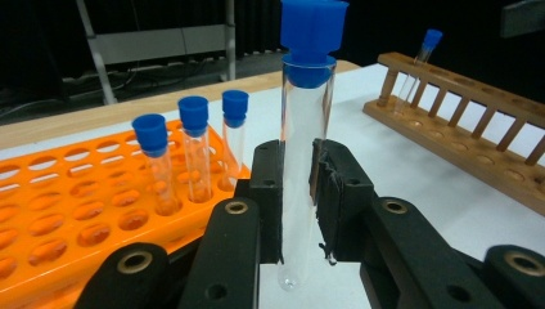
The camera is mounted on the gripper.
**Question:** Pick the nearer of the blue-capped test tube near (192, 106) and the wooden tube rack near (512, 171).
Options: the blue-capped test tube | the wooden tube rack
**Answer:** the blue-capped test tube

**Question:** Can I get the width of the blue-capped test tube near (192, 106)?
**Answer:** 0.6 inches

